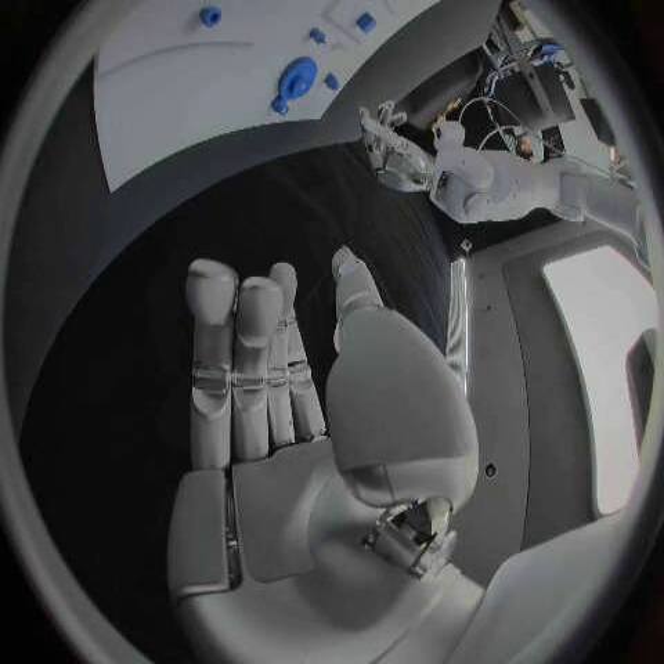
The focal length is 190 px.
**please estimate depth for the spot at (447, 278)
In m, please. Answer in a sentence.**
Measured from the camera, the spot at (447, 278) is 2.24 m away.

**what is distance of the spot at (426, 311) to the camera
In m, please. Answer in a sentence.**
The camera's distance to the spot at (426, 311) comes out to 1.55 m.

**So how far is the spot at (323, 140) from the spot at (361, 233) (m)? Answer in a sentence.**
The distance from the spot at (323, 140) to the spot at (361, 233) is 0.63 m.

